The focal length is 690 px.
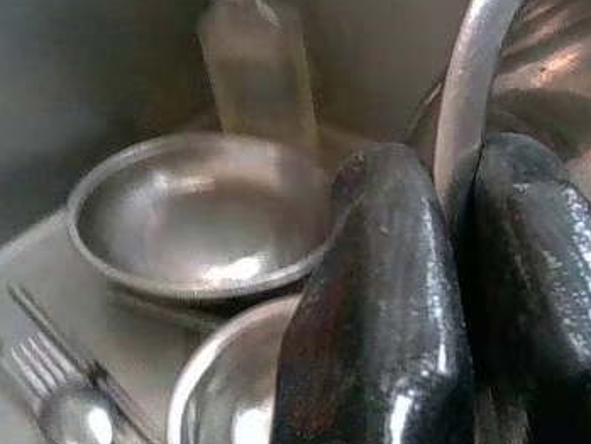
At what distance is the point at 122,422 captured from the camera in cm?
40.3

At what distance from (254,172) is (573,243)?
0.490 m

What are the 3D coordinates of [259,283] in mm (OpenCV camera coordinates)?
(-23, 40, 458)

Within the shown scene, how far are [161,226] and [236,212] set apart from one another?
0.186 feet

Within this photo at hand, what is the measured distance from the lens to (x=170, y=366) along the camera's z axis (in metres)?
0.432

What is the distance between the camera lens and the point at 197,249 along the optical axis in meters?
0.517

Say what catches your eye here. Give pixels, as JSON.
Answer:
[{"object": "clear bottle", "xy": [251, 55]}]

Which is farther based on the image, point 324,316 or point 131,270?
point 131,270

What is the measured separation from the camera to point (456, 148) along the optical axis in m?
0.085

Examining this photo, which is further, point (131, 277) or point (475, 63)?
point (131, 277)

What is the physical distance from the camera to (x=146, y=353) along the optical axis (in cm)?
44.3

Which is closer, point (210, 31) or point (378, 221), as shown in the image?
point (378, 221)

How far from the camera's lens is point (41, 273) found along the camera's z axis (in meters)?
0.506

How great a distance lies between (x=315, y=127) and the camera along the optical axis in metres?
0.541

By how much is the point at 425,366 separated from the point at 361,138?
0.516 metres

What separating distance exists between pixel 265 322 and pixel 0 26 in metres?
0.258

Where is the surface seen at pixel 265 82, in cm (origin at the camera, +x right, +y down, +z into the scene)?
(-2.3, -10.7, 51.5)

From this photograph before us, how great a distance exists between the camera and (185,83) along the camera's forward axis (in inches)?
22.57
